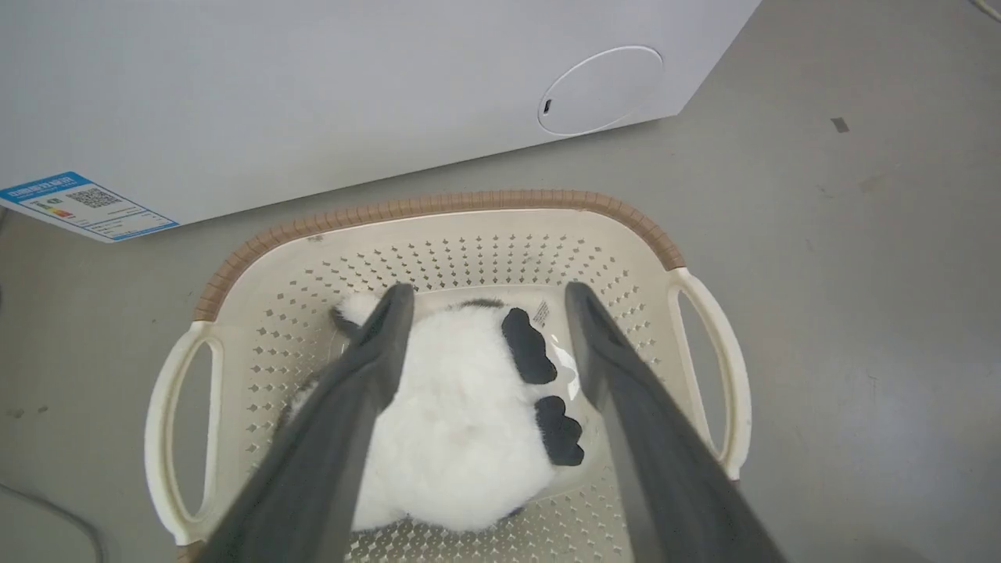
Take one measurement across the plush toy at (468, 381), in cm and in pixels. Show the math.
True span: about 14.5 cm
Edges: (467, 530), (469, 300)
Apparent span = sqrt((469 - 467)^2 + (530 - 300)^2) = 230 px
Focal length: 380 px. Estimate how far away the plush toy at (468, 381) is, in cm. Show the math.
Distance from the camera = focal length * true span / apparent span = 380 * 14.5 / 230 = 24.0 cm
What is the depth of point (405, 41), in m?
0.239
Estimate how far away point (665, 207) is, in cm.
41.6
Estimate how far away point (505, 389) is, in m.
0.244
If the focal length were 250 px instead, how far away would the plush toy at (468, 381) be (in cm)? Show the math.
Distance from the camera = focal length * true span / apparent span = 250 * 14.5 / 230 = 15.8 cm
